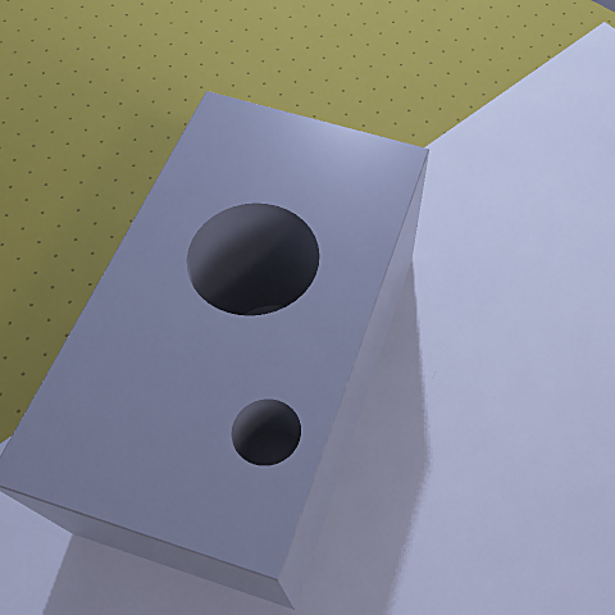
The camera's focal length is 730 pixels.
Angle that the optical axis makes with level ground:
62°
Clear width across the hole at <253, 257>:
45 mm
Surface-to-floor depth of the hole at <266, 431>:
31 mm
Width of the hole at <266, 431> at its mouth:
21 mm
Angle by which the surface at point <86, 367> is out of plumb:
90°
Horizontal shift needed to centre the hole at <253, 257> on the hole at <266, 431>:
62 mm
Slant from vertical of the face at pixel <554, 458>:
90°
